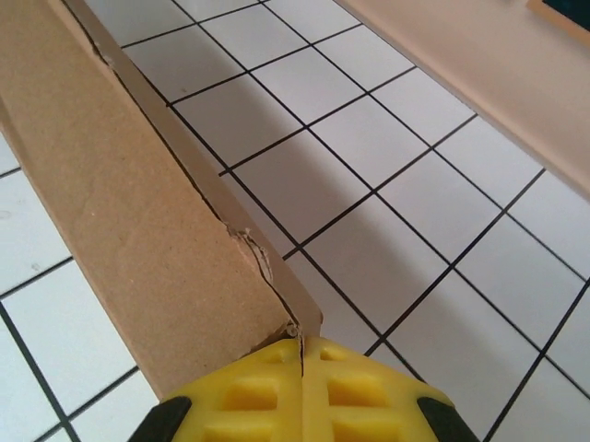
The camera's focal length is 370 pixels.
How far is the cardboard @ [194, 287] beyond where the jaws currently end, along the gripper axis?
1.3 inches
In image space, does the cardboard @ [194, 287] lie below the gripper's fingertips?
no
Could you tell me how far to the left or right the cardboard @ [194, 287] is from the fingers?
1.4 inches left
